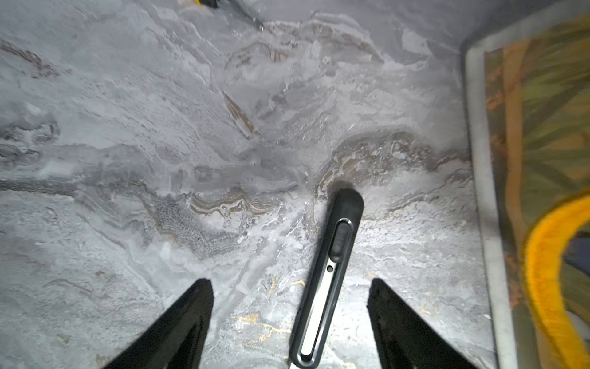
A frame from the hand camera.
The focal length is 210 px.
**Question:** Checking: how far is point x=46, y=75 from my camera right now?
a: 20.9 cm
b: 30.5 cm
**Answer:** a

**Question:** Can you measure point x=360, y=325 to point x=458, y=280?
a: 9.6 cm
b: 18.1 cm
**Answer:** a

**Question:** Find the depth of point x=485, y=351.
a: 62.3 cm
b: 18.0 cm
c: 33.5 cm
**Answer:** b

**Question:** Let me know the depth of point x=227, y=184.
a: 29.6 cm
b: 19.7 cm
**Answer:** b

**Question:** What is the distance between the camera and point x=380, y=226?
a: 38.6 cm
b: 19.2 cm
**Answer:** b

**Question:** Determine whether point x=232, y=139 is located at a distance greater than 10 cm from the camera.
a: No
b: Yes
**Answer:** b

